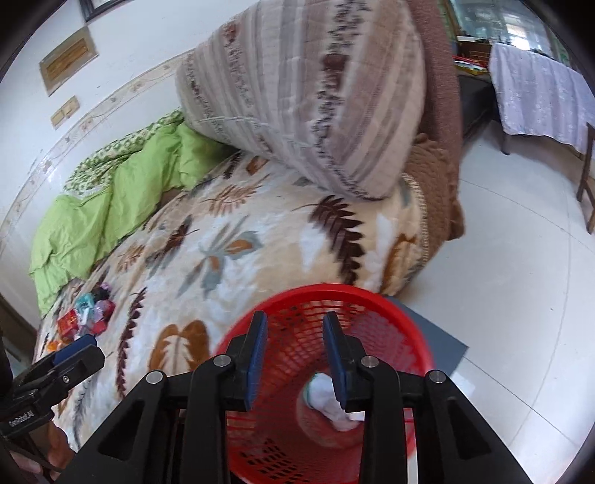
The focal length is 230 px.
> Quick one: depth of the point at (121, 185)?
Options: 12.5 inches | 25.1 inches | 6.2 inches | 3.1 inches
25.1 inches
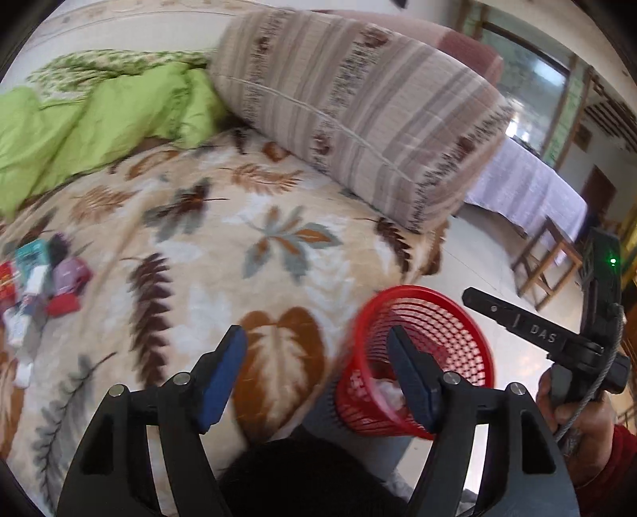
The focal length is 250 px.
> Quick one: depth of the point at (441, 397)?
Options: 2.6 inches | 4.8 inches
2.6 inches
